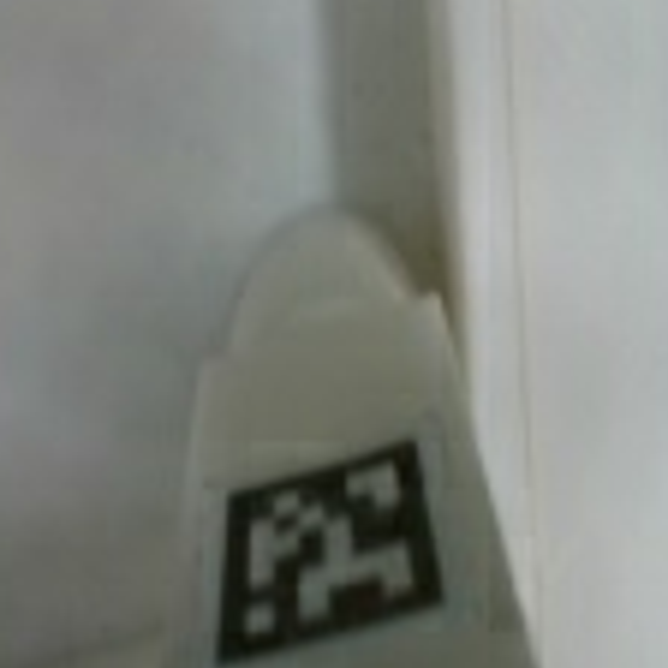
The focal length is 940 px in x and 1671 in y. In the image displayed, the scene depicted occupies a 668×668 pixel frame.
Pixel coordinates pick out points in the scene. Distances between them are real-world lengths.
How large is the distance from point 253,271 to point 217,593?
0.06 m

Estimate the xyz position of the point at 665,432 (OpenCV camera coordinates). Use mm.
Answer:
(45, 8, 130)

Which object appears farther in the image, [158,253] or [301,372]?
[158,253]

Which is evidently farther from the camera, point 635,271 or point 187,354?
point 187,354

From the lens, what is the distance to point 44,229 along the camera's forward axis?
147 millimetres

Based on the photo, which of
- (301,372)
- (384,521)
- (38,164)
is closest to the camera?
(384,521)

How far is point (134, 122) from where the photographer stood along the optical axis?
0.14 meters

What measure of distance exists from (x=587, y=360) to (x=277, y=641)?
0.06 m

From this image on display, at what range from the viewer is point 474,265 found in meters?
0.13

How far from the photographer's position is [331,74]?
0.15 m

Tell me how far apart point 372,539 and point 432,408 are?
1.8 cm

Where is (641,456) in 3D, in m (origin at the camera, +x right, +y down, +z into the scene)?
(0.042, 0.009, 0.130)

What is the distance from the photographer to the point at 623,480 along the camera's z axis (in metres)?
0.13

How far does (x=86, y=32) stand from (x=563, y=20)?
0.229 feet

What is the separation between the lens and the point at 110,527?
156 millimetres

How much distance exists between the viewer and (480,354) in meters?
0.13

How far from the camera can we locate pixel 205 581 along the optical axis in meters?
0.09

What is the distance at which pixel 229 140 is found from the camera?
14.7cm

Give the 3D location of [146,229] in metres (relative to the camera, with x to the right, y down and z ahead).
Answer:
(-0.030, -0.009, 0.148)

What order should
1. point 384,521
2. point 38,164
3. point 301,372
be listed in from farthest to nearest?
point 38,164
point 301,372
point 384,521

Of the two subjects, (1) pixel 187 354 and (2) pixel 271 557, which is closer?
(2) pixel 271 557

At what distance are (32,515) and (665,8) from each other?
0.10m
